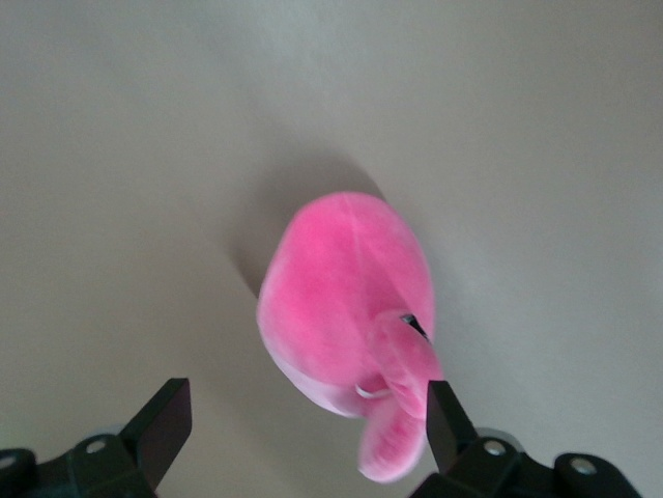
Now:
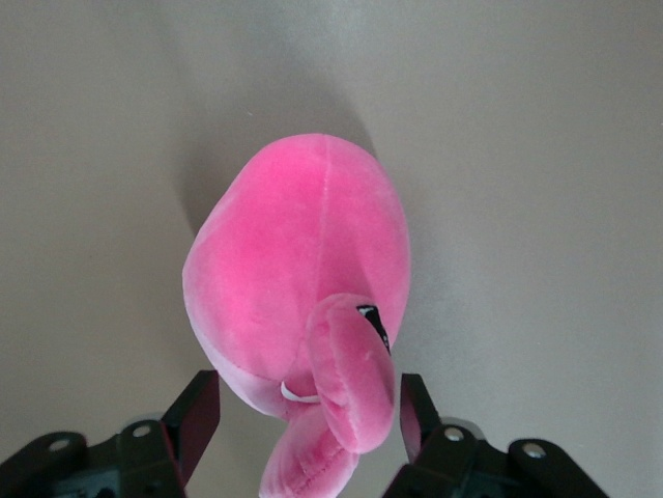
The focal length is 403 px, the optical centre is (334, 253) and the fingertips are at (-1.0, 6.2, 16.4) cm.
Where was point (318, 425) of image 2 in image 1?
[391, 409]
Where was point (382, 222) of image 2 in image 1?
[402, 251]
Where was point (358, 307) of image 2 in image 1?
[401, 317]
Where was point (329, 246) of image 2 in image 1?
[368, 278]
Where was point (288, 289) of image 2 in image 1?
[346, 316]
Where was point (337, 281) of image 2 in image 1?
[380, 302]
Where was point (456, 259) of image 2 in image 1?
[466, 262]
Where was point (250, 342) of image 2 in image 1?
[326, 361]
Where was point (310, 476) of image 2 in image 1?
[394, 445]
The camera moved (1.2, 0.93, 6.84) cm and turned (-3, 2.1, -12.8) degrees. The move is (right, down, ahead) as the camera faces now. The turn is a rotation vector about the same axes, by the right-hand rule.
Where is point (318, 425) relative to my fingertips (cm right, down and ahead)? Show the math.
In image 1: (391, 409)
Lens distortion: small
With the camera's turn undone = (391, 409) rotated by (3, -2.1, 12.8) degrees = (342, 392)
Shift in y = 392 - 425 = -33 px
Pixels from centre = 392 - 253 = 139 px
Depth = (focal length * move down - pixels from centre * move ahead) / shift = (403 * 0.93 - 139 * 6.84) / (-33) = (374.79 - 950.76) / (-33) = -575.97 / (-33) = 17.5 cm
Right of the camera = (x - centre x) * depth / focal length = (318 - 334) * 17.5 / 403 = -0.7 cm
Down from the camera = (y - centre y) * depth / focal length = (425 - 253) * 17.5 / 403 = 7.5 cm
From the fingertips = (right, down, depth) - fingertips = (-0.7, 7.5, 17.5) - (-1.0, 6.2, 16.4) = (0.3, 1.3, 1.1) cm
Would closing now pinch that exact spot? maybe
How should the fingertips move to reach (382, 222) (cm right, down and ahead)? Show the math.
In image 1: (402, 251)
Lens distortion: small
With the camera's turn undone = (402, 251) rotated by (3, -2.1, 12.8) degrees = (388, 244)
Shift in y = 244 - 222 = 22 px
Pixels from centre = 244 - 253 = -9 px
Depth = (focal length * move down - pixels from centre * move ahead) / shift = (403 * 0.93 - (-9) * 6.84) / 22 = (374.79 - (-61.56)) / 22 = 436.35 / 22 = 19.8 cm
Right of the camera = (x - centre x) * depth / focal length = (382 - 334) * 19.8 / 403 = 2.4 cm
Down from the camera = (y - centre y) * depth / focal length = (222 - 253) * 19.8 / 403 = -1.5 cm
From the fingertips = (right, down, depth) - fingertips = (2.4, -1.5, 19.8) - (-1.0, 6.2, 16.4) = (3.4, -7.7, 3.4) cm
Would closing now pinch that exact spot? no
